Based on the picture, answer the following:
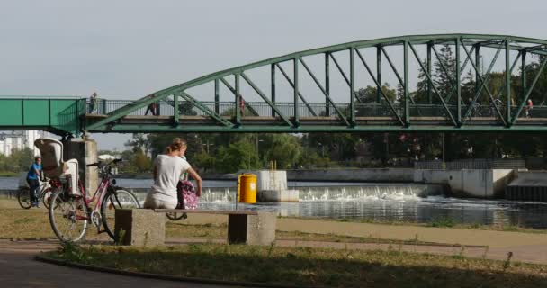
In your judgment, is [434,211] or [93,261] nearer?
[93,261]

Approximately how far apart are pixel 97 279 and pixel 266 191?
165 ft

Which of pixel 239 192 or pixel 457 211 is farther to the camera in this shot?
pixel 457 211

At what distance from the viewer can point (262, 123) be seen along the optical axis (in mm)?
61219

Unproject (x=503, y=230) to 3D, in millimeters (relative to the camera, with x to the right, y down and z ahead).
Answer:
(5076, 1917, 20391)

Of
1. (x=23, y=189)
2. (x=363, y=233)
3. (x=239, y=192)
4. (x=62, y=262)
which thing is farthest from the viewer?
(x=23, y=189)

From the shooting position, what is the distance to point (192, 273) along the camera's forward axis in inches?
402

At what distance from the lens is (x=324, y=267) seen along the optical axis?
10727 mm

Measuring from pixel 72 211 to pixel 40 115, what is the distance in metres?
39.8

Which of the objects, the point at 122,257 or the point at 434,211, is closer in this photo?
the point at 122,257

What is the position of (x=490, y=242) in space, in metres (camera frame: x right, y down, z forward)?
(3.85, 1.75, 16.36)

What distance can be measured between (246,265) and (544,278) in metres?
3.38

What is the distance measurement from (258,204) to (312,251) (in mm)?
41576

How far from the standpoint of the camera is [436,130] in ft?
218

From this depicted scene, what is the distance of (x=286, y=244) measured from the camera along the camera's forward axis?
14.4m

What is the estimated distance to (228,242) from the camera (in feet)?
45.3

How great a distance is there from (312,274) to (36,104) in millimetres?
44143

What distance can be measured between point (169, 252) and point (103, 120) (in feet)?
148

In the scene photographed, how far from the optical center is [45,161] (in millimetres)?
13750

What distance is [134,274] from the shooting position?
10.1m

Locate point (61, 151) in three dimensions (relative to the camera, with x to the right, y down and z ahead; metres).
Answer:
(-3.17, 0.11, 13.80)

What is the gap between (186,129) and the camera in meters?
58.4

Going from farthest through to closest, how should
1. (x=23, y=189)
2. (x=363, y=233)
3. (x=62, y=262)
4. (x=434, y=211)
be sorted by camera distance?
(x=434, y=211)
(x=23, y=189)
(x=363, y=233)
(x=62, y=262)
